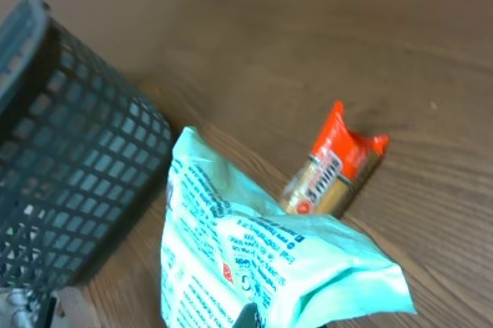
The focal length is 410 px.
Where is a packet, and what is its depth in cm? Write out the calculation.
Position in the image: (346, 156)
Edge pixels: (310, 155), (361, 184)
Size in pixels = √((361 - 310)² + (184 - 155)²) = 59 px
True size ≈ 6.5 cm
Distance from the camera = focal length × true size / size in pixels = 410 × 6.5 / 59 = 45.2 cm
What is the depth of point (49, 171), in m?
0.549
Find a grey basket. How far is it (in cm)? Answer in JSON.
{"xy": [29, 177], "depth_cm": 53.8}
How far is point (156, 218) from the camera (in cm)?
65.8
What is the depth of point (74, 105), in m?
0.523
